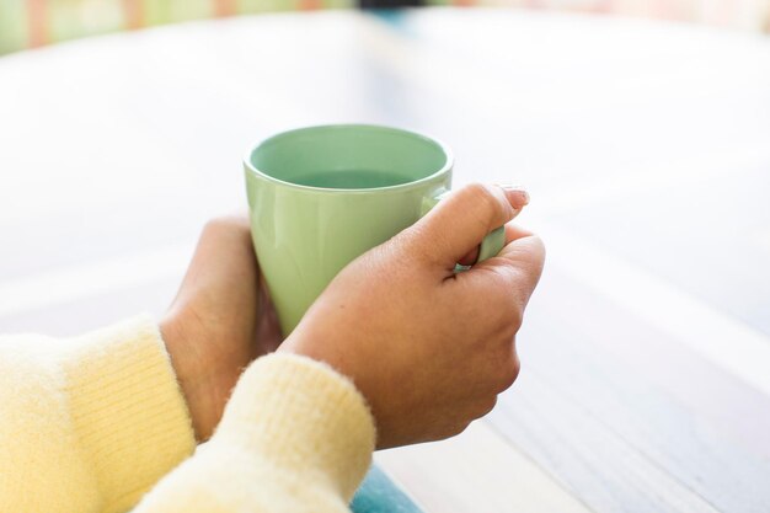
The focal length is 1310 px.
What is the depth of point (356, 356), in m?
0.489
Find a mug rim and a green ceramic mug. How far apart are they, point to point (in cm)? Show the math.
Mug rim: pixel (347, 126), depth: about 56.9 cm
Green ceramic mug: pixel (337, 203), depth: about 50.0 cm
Offset in the image plane: about 3.7 cm
Depth offset = 56.9 - 50.0 = 6.9 cm
Total distance = sqrt(offset in the image plane^2 + depth offset^2) = sqrt(3.7^2 + 6.9^2) = 7.8 cm
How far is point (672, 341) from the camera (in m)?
0.618
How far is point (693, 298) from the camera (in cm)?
65.1
